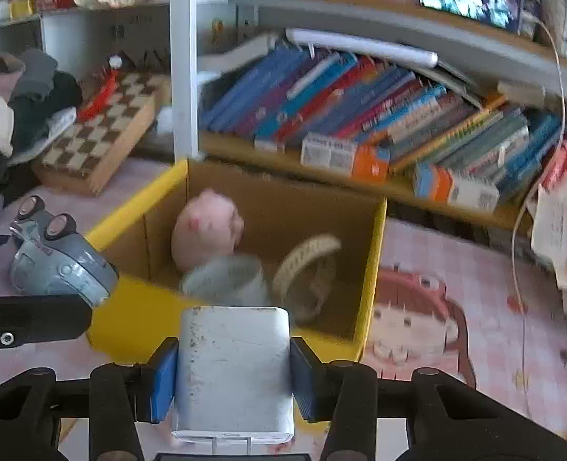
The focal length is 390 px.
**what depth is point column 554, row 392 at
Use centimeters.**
about 34.5 centimetres

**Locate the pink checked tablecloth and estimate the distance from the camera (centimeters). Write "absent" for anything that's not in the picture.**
column 494, row 327, 42.9 centimetres

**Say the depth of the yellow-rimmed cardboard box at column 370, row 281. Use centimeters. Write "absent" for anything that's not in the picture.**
about 29.2 centimetres

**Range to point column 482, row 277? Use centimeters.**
about 51.3 centimetres

